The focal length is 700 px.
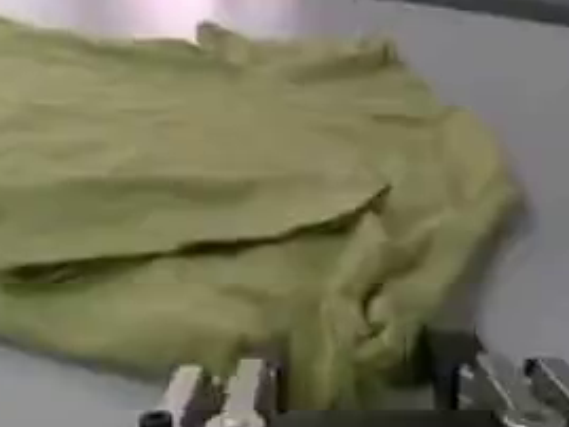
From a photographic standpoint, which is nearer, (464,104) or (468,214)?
(468,214)

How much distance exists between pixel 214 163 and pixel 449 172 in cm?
12.4

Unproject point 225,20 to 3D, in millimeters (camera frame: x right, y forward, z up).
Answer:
(-48, 586, 160)

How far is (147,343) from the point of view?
0.245 metres

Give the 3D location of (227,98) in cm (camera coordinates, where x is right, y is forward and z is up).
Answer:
(-3.4, 43.9, 7.1)

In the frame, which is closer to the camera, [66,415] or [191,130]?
[66,415]

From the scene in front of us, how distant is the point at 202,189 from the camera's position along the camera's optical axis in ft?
1.056

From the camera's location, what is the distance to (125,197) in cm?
31.0

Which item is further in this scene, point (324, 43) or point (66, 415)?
point (324, 43)

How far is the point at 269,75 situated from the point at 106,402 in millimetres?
288

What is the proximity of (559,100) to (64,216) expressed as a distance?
1.129ft

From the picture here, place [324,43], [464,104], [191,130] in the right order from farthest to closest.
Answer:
1. [324,43]
2. [464,104]
3. [191,130]

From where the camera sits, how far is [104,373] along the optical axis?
242 mm

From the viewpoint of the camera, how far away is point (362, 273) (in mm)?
279

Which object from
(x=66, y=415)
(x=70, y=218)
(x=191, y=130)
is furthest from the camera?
(x=191, y=130)

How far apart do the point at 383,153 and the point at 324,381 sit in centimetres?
18.5

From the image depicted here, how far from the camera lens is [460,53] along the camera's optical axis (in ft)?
1.800

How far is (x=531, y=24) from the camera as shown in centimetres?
63.7

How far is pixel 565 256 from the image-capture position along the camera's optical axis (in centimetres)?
31.1

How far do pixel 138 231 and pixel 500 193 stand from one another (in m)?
0.173

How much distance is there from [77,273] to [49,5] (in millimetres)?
384

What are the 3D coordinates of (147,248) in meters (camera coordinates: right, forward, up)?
(-0.054, 0.287, -0.014)

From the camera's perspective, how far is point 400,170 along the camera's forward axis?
0.369 m
